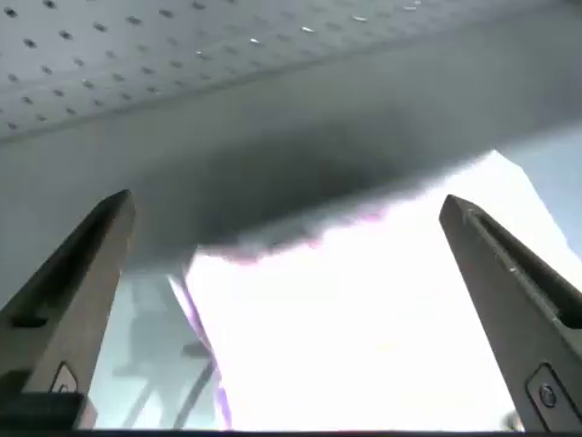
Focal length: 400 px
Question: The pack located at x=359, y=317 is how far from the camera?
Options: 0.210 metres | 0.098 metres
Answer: 0.210 metres

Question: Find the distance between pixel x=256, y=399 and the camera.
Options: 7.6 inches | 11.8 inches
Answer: 7.6 inches

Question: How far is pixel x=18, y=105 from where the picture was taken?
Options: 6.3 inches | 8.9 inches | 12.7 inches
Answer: 12.7 inches

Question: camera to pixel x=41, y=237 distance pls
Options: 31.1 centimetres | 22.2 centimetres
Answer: 31.1 centimetres

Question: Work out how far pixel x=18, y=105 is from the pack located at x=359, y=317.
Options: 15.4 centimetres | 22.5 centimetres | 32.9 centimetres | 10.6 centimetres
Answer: 32.9 centimetres

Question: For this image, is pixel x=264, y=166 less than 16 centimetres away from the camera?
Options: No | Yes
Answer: No

